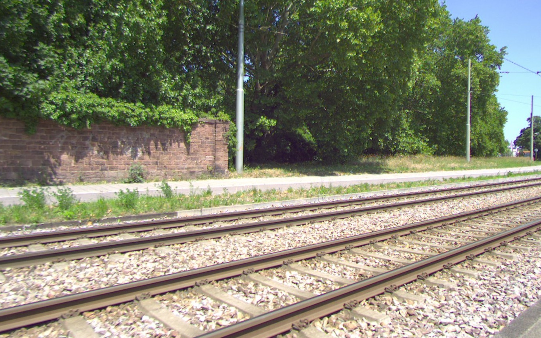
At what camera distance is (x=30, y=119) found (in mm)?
11608

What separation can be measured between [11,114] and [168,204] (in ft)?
19.6

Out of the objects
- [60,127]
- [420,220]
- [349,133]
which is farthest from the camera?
[349,133]

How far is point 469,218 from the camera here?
884cm

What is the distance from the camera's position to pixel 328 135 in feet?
75.4

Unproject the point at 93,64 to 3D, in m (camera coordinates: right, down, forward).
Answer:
(-5.79, -3.30, 12.57)

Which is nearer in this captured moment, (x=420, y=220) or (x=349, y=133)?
(x=420, y=220)

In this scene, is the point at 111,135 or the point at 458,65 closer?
the point at 111,135

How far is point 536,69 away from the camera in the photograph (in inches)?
802

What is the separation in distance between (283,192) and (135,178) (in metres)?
5.58

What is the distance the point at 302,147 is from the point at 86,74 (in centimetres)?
3217

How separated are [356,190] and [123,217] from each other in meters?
7.82

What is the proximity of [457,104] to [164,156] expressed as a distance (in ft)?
127

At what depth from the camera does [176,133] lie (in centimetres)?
1467

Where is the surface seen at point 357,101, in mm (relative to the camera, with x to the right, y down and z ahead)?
(4969, -3702, 21915)

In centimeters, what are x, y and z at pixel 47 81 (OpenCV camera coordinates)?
(-708, -268, 1222)

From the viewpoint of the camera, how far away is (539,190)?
15.3 m

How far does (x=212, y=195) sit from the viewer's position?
10.4 m

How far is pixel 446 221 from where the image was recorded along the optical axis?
26.3 ft

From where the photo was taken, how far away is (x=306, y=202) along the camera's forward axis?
36.1 ft

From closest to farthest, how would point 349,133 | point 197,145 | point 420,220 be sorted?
point 420,220 → point 197,145 → point 349,133

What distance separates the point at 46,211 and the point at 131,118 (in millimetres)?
6228

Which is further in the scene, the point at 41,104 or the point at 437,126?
the point at 437,126
